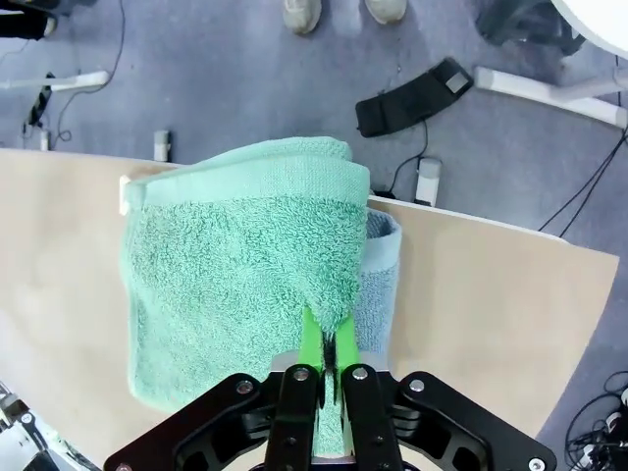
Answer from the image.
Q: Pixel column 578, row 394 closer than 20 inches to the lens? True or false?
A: false
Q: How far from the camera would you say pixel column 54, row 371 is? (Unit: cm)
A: About 43.0 centimeters.
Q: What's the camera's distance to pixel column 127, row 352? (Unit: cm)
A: Estimated at 33.0 centimeters.
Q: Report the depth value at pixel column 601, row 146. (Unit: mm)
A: Close to 818 millimeters.
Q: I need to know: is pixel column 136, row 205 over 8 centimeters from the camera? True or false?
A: true
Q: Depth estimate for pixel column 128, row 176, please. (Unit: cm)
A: Close to 26.3 centimeters.
